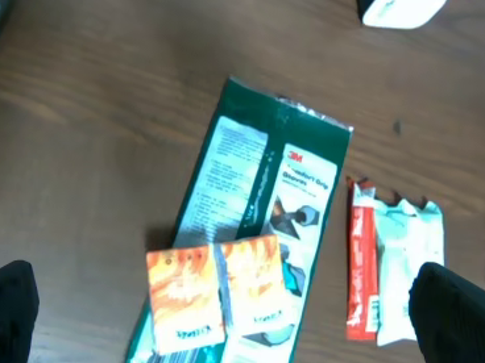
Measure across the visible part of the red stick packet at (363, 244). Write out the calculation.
Real size ~ 14.8 cm
Opposite edges: (362, 340), (365, 182)
Size in pixels = sqrt((365 - 362)**2 + (340 - 182)**2) = 158 px
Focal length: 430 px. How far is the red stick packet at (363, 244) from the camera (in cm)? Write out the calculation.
Depth = focal length * real size / size in pixels = 430 * 14.8 / 158 = 40.3 cm
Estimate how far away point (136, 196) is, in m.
0.38
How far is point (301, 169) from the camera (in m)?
0.42
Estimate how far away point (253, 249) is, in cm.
35.3
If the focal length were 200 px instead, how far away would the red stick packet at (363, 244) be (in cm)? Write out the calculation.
Depth = focal length * real size / size in pixels = 200 * 14.8 / 158 = 18.7 cm
